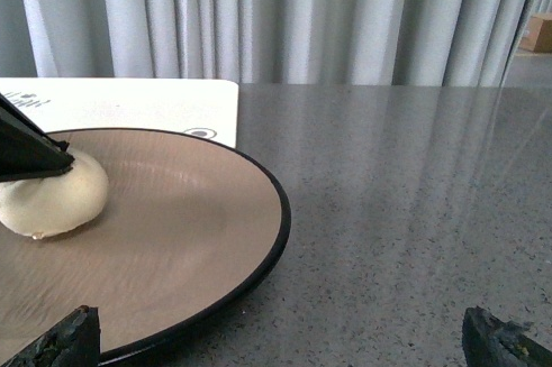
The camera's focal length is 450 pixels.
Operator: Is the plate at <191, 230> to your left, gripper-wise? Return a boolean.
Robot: True
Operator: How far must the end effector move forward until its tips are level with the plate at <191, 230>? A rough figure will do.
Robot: Roughly 0.14 m.
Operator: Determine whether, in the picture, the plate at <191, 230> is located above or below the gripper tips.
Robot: Above.
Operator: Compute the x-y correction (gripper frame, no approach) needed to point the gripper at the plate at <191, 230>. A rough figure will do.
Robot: Left 0.03 m; down 0.06 m.
